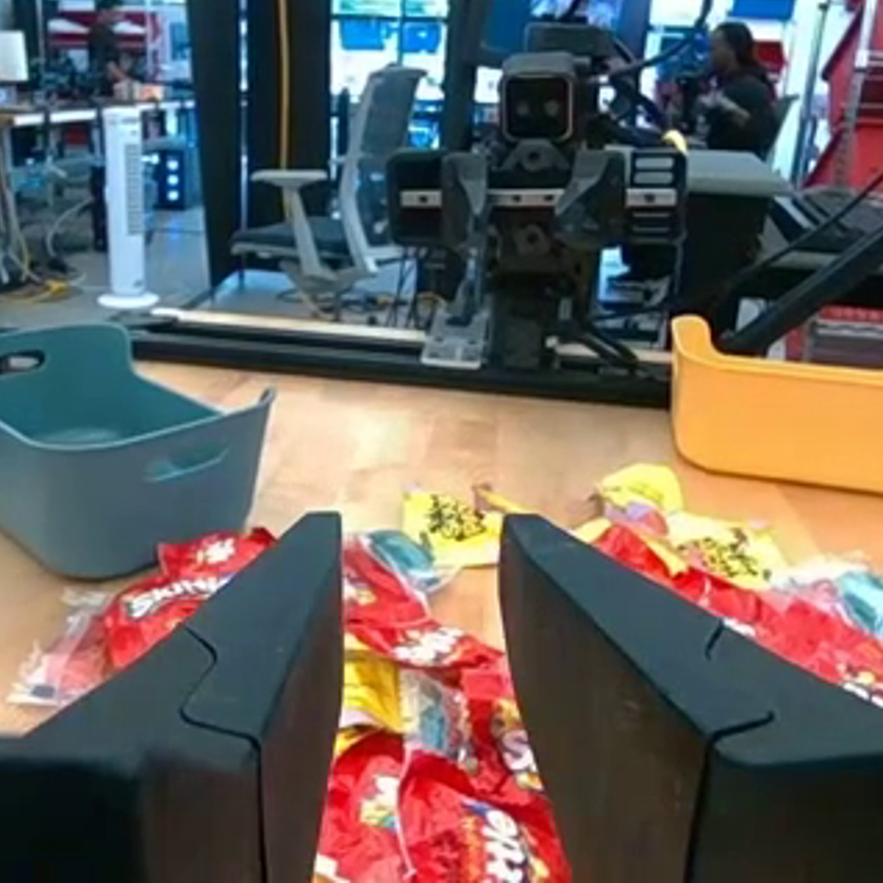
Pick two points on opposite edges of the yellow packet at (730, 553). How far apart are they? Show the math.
Physical span ≈ 5.9 cm
Edges: (671, 540), (785, 565)
Apparent span = √((785 - 671)² + (565 - 540)²) = 117 px
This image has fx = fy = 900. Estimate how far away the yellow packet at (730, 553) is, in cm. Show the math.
Depth = focal length × physical span / apparent span = 900 × 5.9 / 117 = 45.4 cm
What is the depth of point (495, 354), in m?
0.764
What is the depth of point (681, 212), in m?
0.547
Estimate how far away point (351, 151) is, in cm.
300.5
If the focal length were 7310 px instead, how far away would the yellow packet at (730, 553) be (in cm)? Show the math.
Depth = focal length × physical span / apparent span = 7310 × 5.9 / 117 = 368.6 cm
